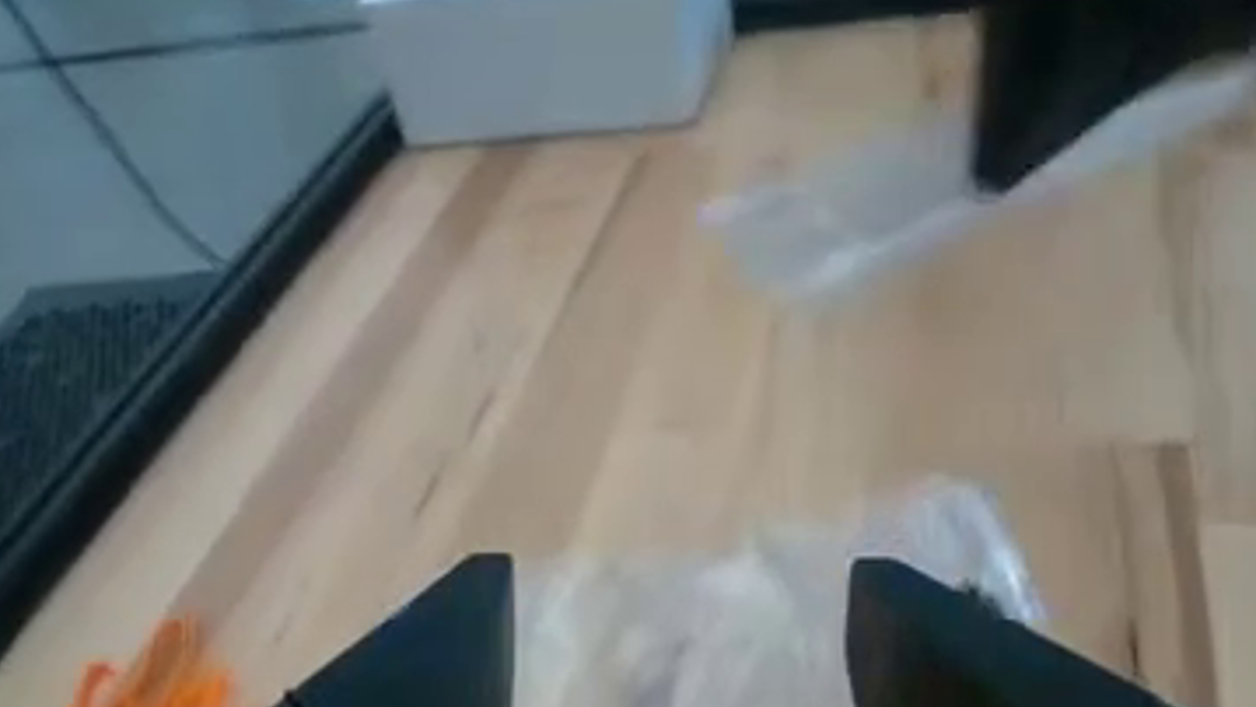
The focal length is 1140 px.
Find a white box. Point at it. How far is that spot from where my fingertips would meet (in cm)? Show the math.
Where the fingertips would meet: at (691, 618), depth: about 11.0 cm
White box: at (551, 12), depth: about 52.6 cm
Forward = object depth - fingertip depth = 52.6 - 11.0 = 41.6 cm
Right of the fingertips: about -2.6 cm
Down from the fingertips: about -20.8 cm
Total distance = sqrt(forward^2 + right^2 + down^2) = sqrt(41.6^2 + (-2.6)^2 + (-20.8)^2) = 46.6 cm
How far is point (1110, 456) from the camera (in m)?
0.332
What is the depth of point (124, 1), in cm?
358.1
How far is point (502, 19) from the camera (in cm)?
53.5
